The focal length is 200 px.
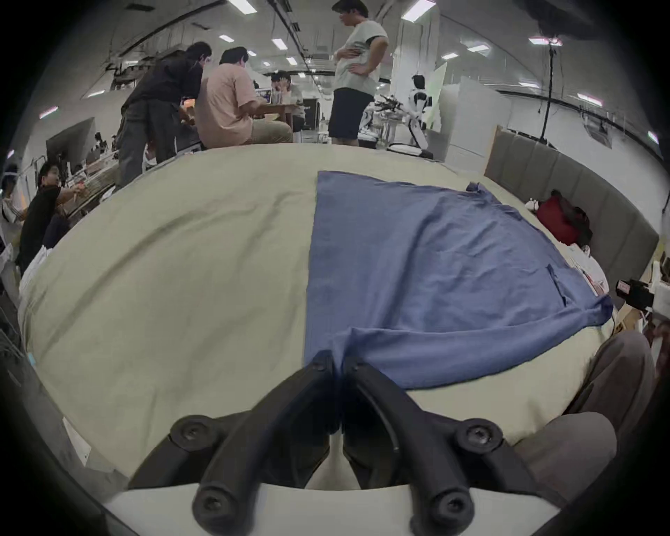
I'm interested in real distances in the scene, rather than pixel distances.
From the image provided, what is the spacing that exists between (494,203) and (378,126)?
142.59 inches

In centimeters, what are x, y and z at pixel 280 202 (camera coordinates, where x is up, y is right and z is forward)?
(10.7, -8.9, 30.3)

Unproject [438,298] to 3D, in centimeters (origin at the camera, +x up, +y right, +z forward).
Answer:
(-2.9, 10.1, 17.6)

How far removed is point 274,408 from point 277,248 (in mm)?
176

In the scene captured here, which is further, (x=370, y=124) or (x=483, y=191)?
(x=370, y=124)

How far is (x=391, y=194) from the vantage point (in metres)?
0.361

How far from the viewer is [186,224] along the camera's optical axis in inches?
9.37

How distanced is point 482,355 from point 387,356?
85 mm

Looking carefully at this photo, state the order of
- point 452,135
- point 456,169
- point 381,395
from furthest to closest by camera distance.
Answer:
point 452,135
point 456,169
point 381,395

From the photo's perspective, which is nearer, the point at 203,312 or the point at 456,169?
the point at 203,312

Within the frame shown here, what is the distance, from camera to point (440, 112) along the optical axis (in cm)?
247.5

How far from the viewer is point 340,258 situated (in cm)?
20.9

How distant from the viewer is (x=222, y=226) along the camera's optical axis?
24.0 centimetres

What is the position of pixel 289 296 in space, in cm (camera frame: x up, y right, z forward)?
(-2.4, -4.0, 16.7)

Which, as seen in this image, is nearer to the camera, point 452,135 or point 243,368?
point 243,368

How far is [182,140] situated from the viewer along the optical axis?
3.401 ft

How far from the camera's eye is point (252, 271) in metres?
0.184

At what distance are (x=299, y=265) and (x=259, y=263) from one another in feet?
0.135

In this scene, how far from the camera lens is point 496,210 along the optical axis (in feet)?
1.362

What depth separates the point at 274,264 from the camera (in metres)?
0.195

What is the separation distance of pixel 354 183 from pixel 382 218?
0.152m

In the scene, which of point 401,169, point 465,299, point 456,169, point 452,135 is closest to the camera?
point 465,299

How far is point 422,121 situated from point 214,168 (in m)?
3.066
